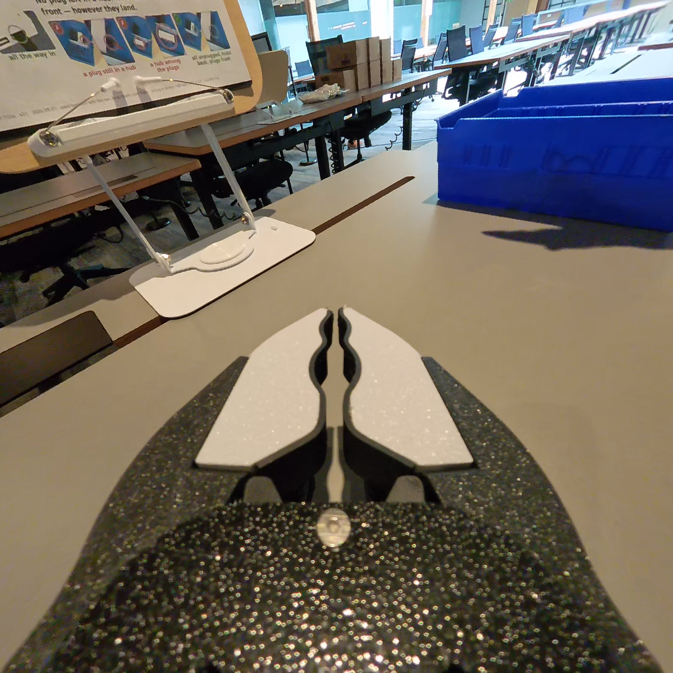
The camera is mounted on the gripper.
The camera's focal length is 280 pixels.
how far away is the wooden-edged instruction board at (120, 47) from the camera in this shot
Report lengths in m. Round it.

0.28 m

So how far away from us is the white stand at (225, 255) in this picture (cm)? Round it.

38 cm

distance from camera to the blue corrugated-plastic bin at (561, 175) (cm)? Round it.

32 cm

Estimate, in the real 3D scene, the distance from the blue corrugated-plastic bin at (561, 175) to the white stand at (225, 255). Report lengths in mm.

412 mm

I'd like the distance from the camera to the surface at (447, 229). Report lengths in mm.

367 mm

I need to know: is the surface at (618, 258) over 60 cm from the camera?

no

